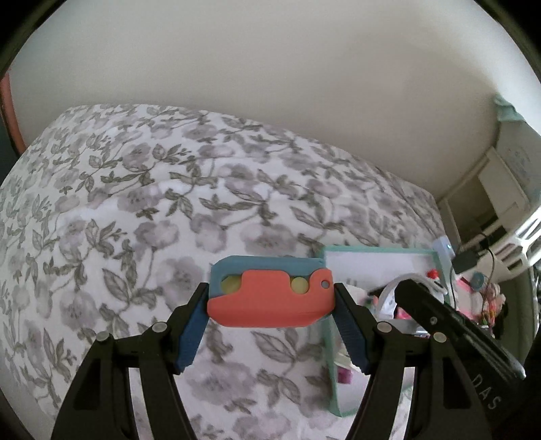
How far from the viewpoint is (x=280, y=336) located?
8.92 inches

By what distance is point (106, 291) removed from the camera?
0.195 m

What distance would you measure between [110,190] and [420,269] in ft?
1.901

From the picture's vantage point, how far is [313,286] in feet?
0.349

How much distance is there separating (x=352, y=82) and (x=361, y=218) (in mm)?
307

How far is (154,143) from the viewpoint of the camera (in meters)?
0.332

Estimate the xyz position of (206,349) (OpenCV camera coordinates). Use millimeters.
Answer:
(-71, 131, 199)

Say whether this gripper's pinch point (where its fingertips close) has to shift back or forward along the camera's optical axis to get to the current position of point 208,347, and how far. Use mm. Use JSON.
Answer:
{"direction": "forward", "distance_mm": 71}

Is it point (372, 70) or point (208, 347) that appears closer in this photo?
point (208, 347)

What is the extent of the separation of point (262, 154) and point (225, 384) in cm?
37.0

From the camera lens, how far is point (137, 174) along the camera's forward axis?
0.289 metres

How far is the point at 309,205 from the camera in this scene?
0.329 meters

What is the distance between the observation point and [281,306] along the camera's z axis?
0.324 feet

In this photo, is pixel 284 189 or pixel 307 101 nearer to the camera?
pixel 284 189

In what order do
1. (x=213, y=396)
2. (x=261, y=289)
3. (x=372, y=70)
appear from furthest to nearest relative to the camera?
(x=372, y=70)
(x=213, y=396)
(x=261, y=289)

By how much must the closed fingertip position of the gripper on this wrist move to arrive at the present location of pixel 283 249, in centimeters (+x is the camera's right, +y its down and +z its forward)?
(2.0, -1.2, 15.5)

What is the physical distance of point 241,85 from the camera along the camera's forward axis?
0.387 metres

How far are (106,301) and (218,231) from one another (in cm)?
18.2

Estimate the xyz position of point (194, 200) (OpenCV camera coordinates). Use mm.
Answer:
(-110, -48, 290)

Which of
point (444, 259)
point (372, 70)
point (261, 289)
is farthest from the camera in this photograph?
point (444, 259)

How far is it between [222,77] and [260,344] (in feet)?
1.703

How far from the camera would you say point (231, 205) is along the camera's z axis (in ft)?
0.984

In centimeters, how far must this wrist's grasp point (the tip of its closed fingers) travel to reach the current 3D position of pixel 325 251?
15.5

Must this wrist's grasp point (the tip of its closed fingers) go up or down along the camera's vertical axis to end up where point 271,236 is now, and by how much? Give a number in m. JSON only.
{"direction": "up", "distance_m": 0.030}

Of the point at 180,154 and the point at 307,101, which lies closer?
the point at 180,154

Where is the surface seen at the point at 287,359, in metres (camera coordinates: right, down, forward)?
(0.021, 0.151, 0.214)

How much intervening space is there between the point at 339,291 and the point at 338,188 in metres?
0.311
